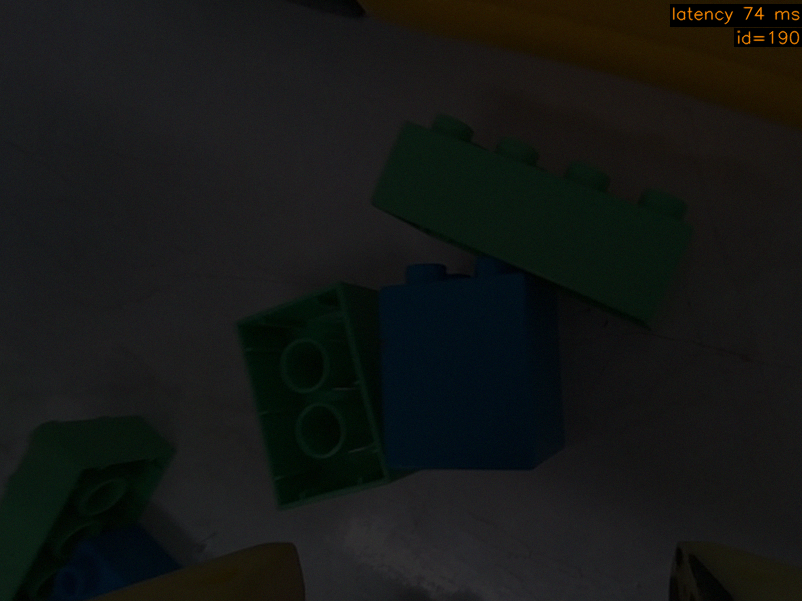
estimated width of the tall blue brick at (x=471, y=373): 4 centimeters
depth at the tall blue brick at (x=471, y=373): 12 centimeters
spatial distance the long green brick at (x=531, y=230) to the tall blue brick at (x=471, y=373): 3 centimeters
